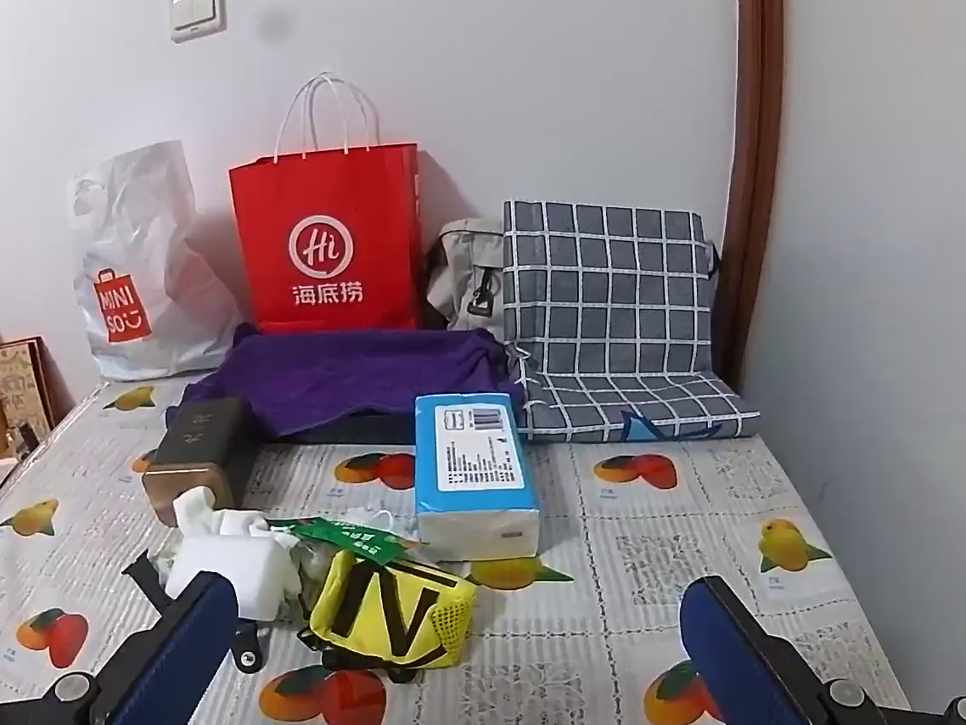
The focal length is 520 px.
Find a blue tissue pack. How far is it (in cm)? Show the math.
Pixel: (474, 495)
Opposite edges: (415, 479), (527, 473)
Span in pixels = √((527 - 415)² + (479 - 473)²) = 112 px
Physical span ≈ 8.5 cm
Depth = focal length × physical span / span in pixels = 520 × 8.5 / 112 = 39.5 cm
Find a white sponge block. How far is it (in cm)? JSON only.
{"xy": [258, 568], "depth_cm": 30.5}
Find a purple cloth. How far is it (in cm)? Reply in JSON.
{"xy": [300, 380], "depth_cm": 63.5}
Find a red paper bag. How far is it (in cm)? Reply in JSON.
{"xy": [328, 227], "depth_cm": 61.0}
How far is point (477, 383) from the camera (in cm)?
58.4
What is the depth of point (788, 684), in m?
0.06
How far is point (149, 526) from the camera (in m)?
0.42
